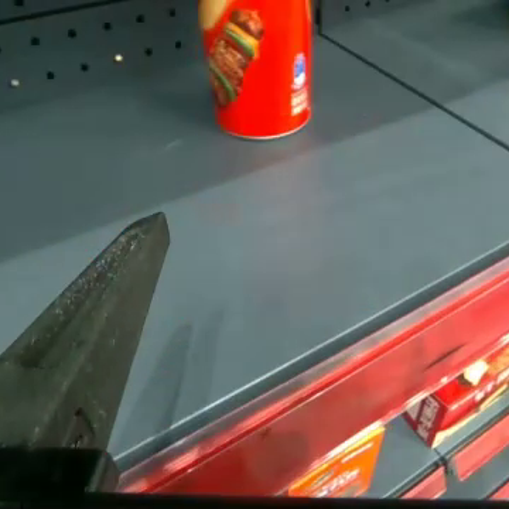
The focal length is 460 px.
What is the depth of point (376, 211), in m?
0.267
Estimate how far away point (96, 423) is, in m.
0.087
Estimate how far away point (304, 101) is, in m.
0.324
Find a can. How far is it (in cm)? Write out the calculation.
Position in the image: (256, 30)
Edge pixels: (209, 69), (310, 69)
Apparent size = 310 - 209 = 101 px
True size ≈ 6.7 cm
Distance from the camera = focal length · true size / apparent size = 460 · 6.7 / 101 = 30.5 cm
